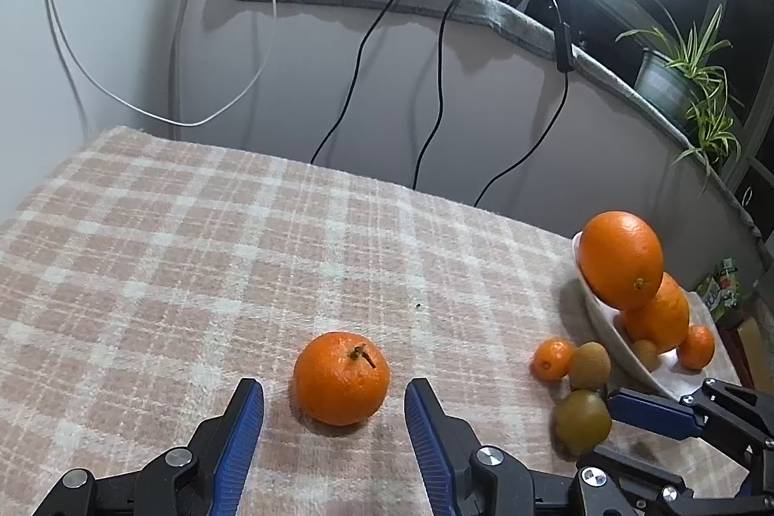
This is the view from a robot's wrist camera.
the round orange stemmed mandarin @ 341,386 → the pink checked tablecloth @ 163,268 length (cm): 11.1
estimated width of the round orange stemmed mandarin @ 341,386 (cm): 3.6
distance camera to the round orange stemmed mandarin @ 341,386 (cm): 12.5
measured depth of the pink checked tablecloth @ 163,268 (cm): 17.2
